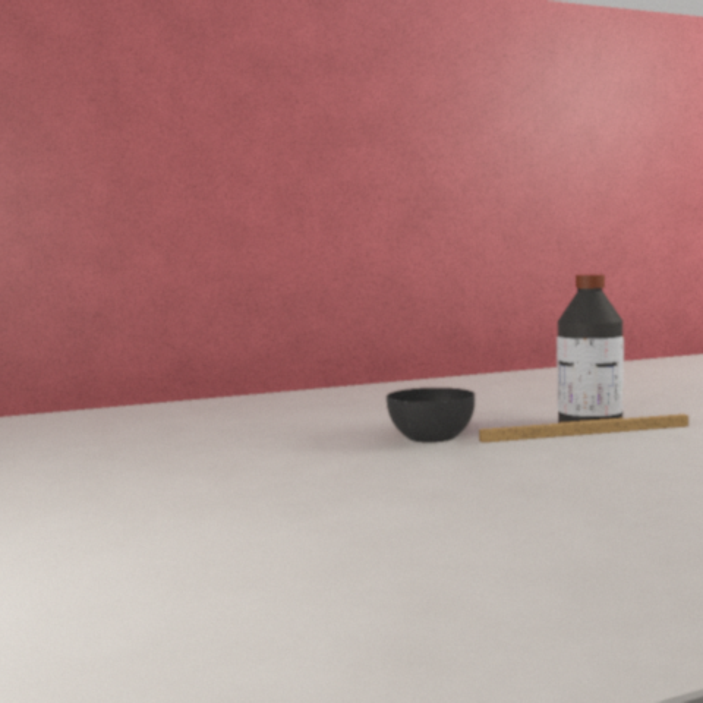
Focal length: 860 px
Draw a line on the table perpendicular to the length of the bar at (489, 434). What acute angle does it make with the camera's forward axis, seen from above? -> 8 deg
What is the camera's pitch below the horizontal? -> 7 deg
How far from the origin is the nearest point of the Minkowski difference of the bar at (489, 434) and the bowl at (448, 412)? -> 12 mm
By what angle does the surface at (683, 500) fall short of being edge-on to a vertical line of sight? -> 90 deg
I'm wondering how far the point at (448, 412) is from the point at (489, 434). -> 48 mm
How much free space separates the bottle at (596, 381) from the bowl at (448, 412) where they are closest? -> 96 mm
